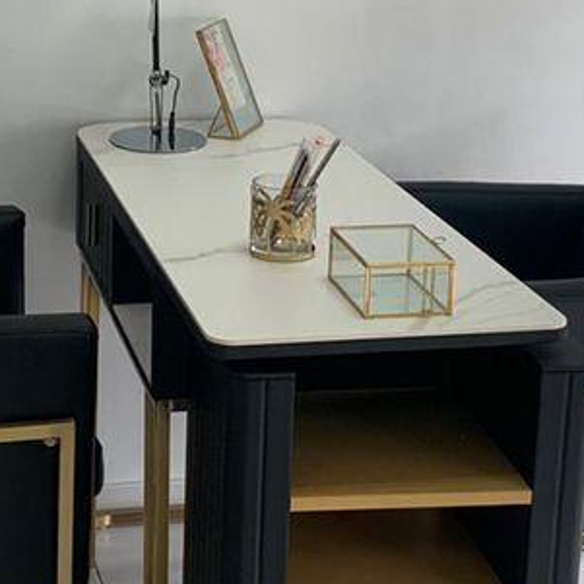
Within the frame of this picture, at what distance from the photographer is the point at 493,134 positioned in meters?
3.59

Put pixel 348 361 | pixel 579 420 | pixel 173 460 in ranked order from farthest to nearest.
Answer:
1. pixel 173 460
2. pixel 348 361
3. pixel 579 420

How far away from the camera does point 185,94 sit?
3.43m

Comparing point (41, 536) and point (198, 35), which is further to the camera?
point (198, 35)

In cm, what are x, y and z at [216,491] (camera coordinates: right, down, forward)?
(-9, 25, 233)

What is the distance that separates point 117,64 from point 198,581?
119 centimetres

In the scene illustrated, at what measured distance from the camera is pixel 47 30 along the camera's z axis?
331 cm

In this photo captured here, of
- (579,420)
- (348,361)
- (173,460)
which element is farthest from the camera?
(173,460)

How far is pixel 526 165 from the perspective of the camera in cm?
362

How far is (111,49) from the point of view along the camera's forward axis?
3.35 metres

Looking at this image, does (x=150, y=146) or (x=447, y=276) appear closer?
(x=447, y=276)

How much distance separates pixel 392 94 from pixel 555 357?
1.30m

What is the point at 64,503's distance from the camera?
252cm

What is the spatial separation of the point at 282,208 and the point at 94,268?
0.77 metres

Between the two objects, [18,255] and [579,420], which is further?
[18,255]

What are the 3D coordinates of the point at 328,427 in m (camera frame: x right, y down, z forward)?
(0.05, 0.18, 2.51)

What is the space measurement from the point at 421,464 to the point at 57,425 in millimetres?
480

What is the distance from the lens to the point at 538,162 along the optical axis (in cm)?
362

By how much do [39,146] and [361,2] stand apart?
0.63 metres

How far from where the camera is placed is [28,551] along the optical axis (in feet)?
8.36

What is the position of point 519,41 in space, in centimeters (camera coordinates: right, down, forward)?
(42, -46, 355)

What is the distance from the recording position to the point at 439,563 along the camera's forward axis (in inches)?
97.4

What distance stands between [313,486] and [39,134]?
1.25 meters
